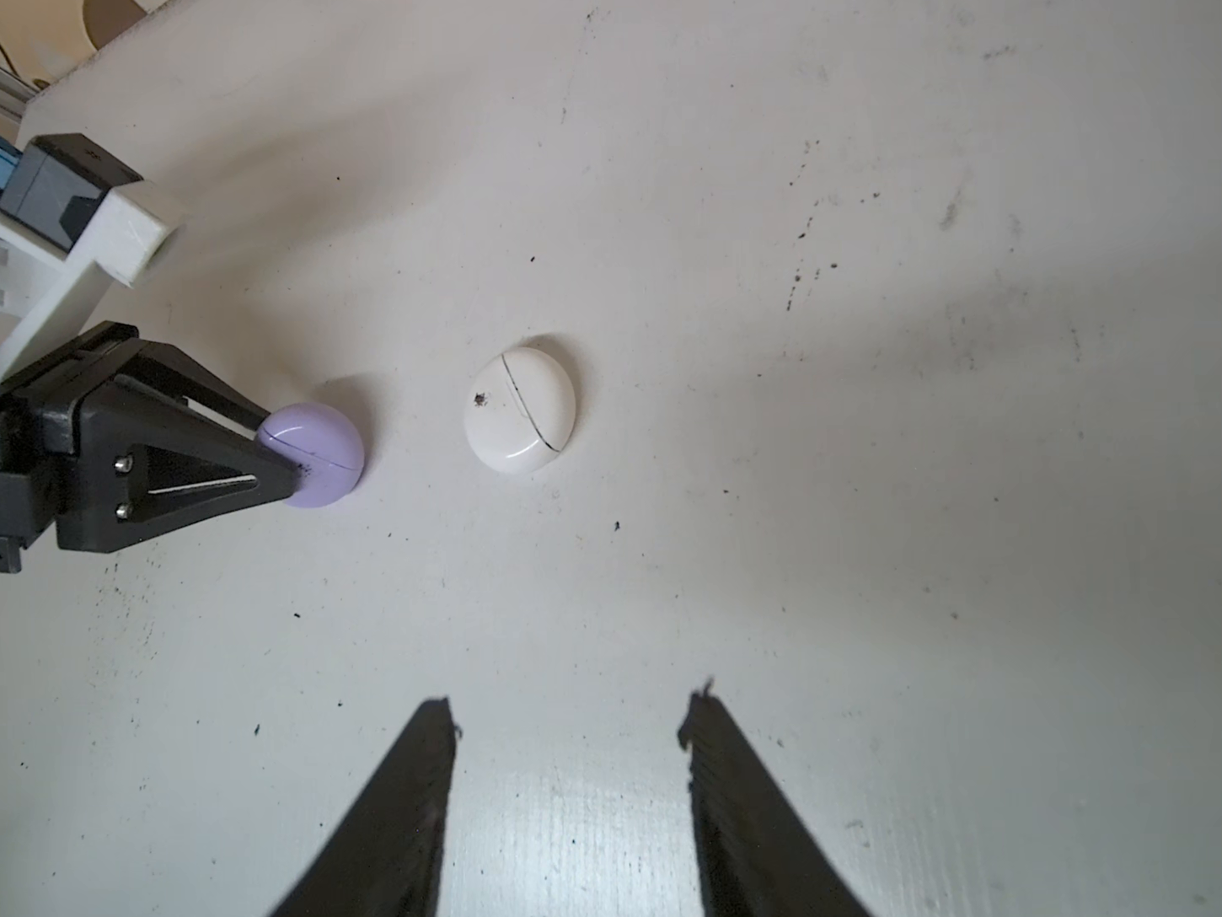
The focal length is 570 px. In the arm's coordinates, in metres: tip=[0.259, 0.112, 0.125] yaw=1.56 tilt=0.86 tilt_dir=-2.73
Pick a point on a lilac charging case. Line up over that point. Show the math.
Lilac charging case: pixel (308, 431)
Where the gripper would land: (707, 660)
Offset right in the image: about -0.171 m
Offset up in the image: about 0.087 m
Image right, in the arm's axes = (cos(yaw), sin(yaw)) = (cos(1.56), sin(1.56)) = (0.011, 1.000)
Image up, in the arm's axes = (-sin(yaw), cos(yaw)) = (-1.000, 0.011)
Move = offset right * image right + offset up * image up = -0.171 * (0.011, 1.000) + 0.087 * (-1.000, 0.011) = (-0.089, -0.170) m
Goal = tip + move = (0.259, 0.112) + (-0.089, -0.170) = (0.170, -0.058) m
Distance to move = sqrt((-0.089)^2 + (-0.170)^2) = 0.192 m
Lined up before moving (within 0.02 m)? 0.192 >= 0.02, so no
